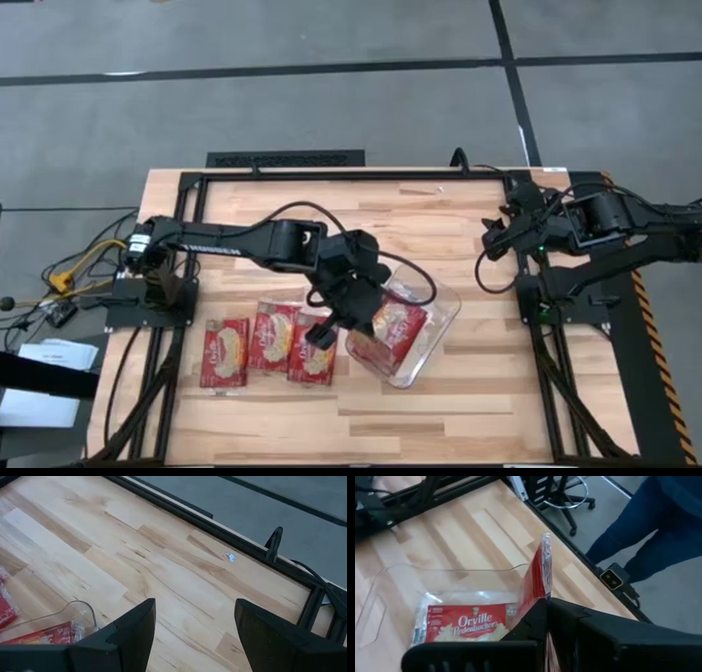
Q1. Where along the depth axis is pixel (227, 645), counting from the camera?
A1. 36.9 centimeters

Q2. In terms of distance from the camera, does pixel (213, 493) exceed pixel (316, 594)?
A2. Yes

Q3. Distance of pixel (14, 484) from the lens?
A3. 58.1 centimeters

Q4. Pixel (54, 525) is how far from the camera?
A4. 50.8 centimeters

